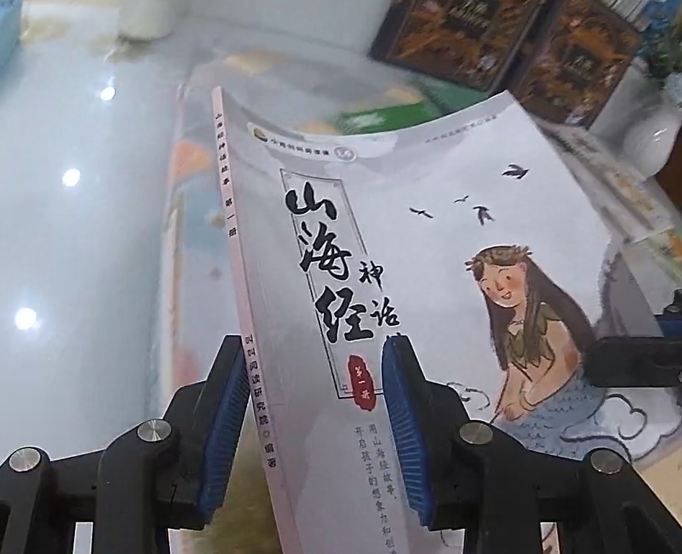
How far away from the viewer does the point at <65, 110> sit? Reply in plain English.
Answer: The camera depth at the point at <65, 110> is 0.283 meters.
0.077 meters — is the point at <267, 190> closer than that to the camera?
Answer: no
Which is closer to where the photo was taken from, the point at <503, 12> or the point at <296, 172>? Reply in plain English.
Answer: Measured from the camera, the closer of the point at <503, 12> and the point at <296, 172> is the point at <296, 172>.
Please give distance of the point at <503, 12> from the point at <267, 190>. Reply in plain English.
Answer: The point at <267, 190> lies at a distance from the point at <503, 12> of about 0.548 meters.
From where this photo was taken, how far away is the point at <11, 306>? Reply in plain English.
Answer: The point at <11, 306> sits 0.182 meters from the camera.
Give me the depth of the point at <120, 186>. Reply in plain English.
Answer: Seen from the camera, the point at <120, 186> lies at a depth of 0.259 meters.
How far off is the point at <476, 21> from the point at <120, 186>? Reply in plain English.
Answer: The real-world distance between the point at <120, 186> and the point at <476, 21> is approximately 0.512 meters.
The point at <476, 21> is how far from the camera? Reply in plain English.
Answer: The distance between the lens and the point at <476, 21> is 0.514 meters.
